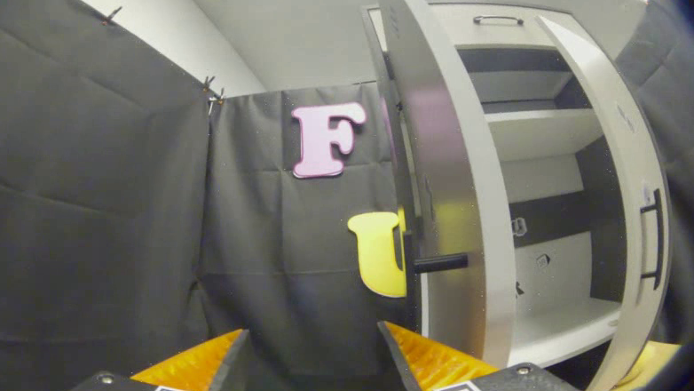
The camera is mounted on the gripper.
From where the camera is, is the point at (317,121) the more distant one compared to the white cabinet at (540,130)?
yes

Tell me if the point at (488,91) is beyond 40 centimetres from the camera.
yes

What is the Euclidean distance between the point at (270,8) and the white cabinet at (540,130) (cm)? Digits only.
236.2

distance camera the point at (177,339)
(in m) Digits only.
0.647

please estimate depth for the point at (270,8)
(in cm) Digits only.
183.5

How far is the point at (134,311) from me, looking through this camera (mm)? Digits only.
544

